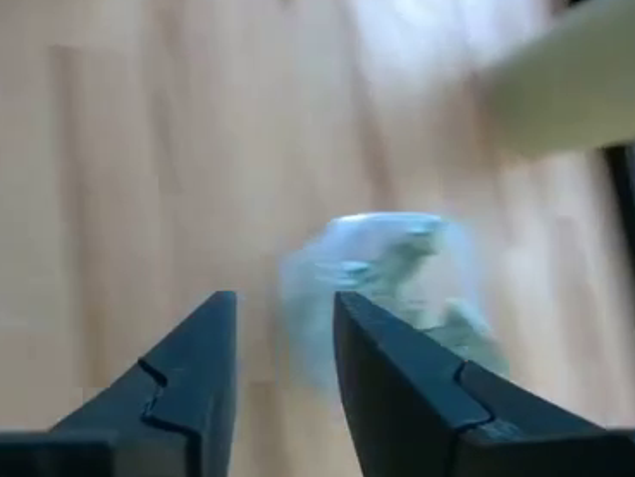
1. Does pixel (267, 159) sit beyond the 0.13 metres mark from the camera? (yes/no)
Yes
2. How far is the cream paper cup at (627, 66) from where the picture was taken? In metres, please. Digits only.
0.313
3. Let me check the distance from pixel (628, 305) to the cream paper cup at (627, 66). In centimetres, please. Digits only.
20.1
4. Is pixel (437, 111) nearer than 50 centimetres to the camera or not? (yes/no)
Yes
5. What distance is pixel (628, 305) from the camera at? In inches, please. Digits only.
17.4
